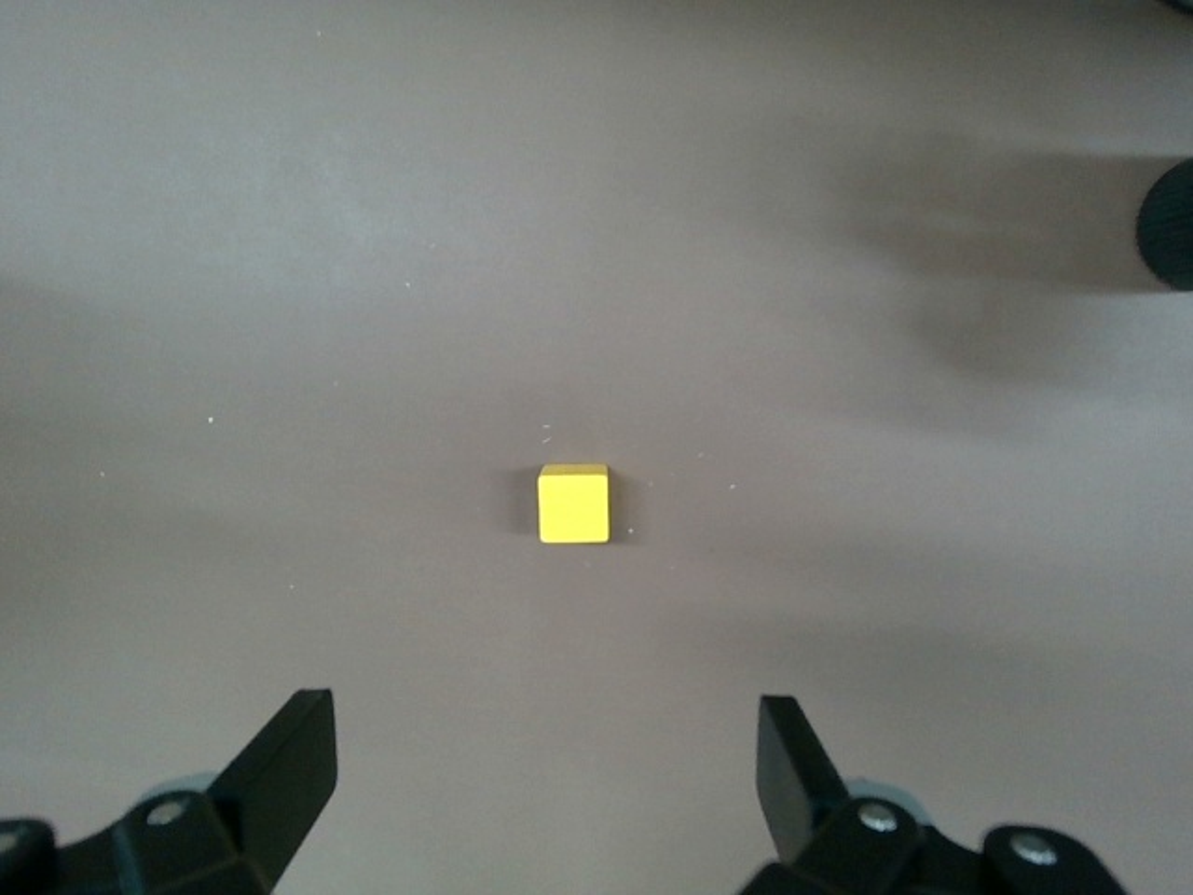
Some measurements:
What's the yellow block's width? roughly 5.2 centimeters
